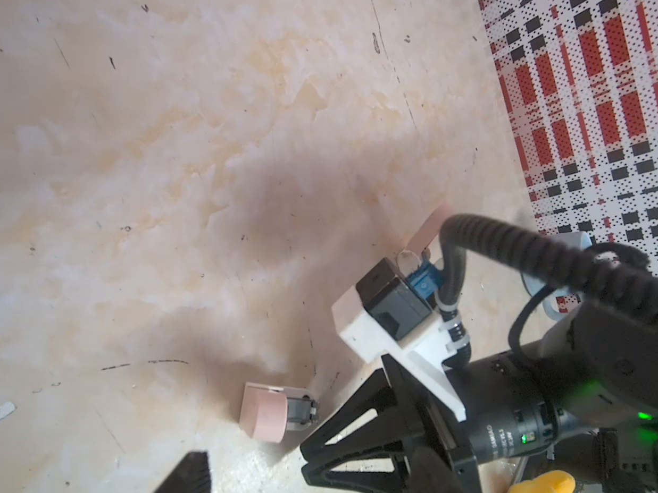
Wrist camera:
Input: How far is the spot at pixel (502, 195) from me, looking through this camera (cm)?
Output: 62.0 centimeters
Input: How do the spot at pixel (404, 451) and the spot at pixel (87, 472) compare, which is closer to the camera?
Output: the spot at pixel (87, 472)
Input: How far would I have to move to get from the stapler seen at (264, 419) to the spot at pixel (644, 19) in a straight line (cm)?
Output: 79.2 centimeters
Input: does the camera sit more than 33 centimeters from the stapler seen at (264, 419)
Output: nope
